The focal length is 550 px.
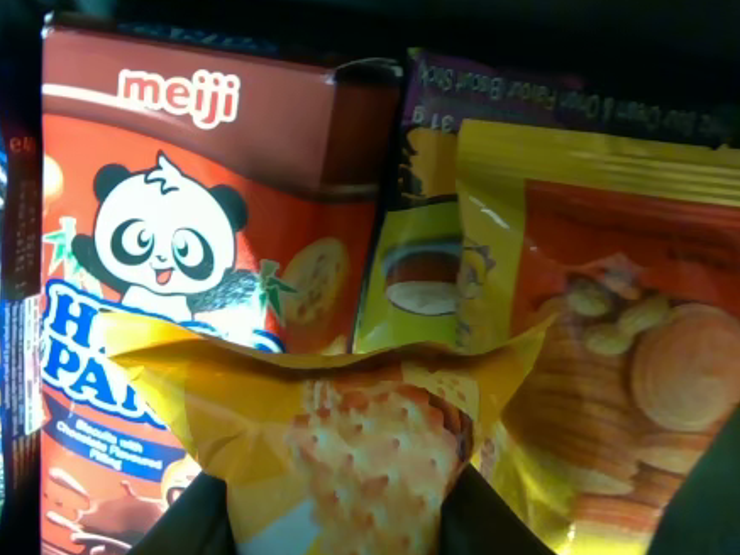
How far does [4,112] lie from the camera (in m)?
0.113

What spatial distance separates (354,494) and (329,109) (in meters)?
0.066

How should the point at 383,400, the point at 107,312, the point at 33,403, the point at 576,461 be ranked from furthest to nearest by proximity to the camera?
the point at 33,403, the point at 107,312, the point at 576,461, the point at 383,400

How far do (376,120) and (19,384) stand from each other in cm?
11.5

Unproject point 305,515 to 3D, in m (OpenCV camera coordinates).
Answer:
(-0.008, 0.030, 0.068)

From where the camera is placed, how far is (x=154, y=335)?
0.076 m

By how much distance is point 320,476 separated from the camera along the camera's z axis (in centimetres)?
6.8

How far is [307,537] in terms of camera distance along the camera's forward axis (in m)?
0.068

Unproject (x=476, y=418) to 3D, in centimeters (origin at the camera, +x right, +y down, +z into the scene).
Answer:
(1.4, 1.9, 7.5)

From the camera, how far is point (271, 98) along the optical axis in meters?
0.099

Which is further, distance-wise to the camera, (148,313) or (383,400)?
(148,313)

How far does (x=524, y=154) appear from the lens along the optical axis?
3.87 inches

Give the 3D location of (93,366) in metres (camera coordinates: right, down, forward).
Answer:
(-0.061, 0.020, 0.117)

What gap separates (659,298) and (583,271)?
0.042 ft

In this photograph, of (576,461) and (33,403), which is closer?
(576,461)

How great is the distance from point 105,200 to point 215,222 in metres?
0.023

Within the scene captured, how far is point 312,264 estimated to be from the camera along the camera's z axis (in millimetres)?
109

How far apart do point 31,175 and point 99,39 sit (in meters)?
0.040

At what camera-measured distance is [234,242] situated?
0.106 meters

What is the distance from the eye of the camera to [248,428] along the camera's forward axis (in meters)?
0.071

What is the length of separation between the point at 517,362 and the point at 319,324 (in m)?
0.045

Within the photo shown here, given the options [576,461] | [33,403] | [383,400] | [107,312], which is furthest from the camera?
[33,403]

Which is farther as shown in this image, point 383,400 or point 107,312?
point 107,312
